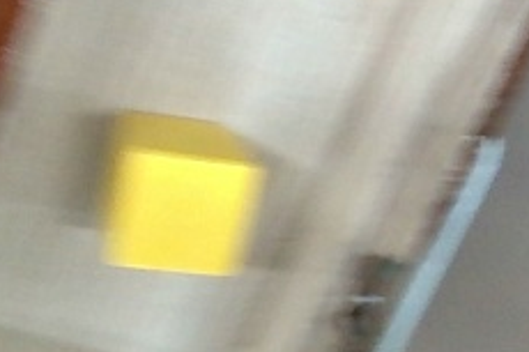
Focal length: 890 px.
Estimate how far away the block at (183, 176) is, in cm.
37.5
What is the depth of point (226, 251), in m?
0.36
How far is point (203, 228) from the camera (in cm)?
35.6
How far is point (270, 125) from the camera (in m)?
0.40
